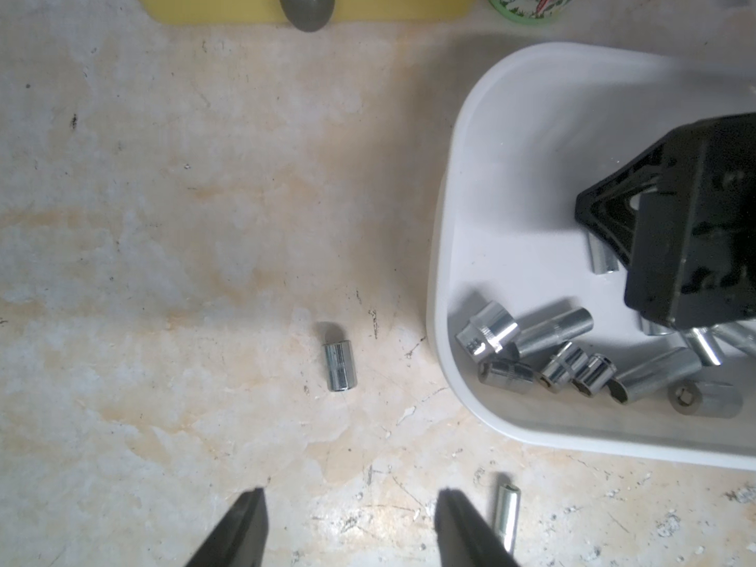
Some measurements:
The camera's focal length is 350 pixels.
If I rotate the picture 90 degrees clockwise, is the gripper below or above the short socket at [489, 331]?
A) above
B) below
A) above
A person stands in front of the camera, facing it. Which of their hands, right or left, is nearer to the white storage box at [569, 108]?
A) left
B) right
A) left
